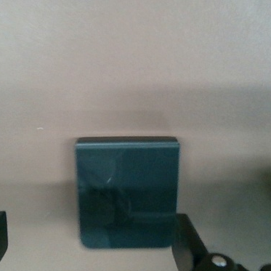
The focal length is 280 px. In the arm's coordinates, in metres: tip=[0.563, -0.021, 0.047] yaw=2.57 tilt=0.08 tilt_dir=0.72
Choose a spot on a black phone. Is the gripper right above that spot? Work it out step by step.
Black phone: pixel (128, 188)
Going straight down, the gripper lands at: (96, 189)
Gap right in the image ≈ 0.023 m
Gap up in the image ≈ 0.001 m
Image right, in the arm's axes = (cos(yaw), sin(yaw)) = (cos(2.57), sin(2.57)) = (-0.841, 0.541)
Image up, in the arm's axes = (-sin(yaw), cos(yaw)) = (-0.541, -0.841)
Move = gap right × image right + gap up × image up = 0.023 × (-0.841, 0.541) + 0.001 × (-0.541, -0.841) = (-0.020, 0.012) m
Goal = tip + move = (0.563, -0.021) + (-0.020, 0.012) = (0.543, -0.009) m
Length of the move = √((-0.020)² + 0.012²) = 0.023 m
Lined up (within 0.02 m)? 0.023 ≥ 0.02, so no
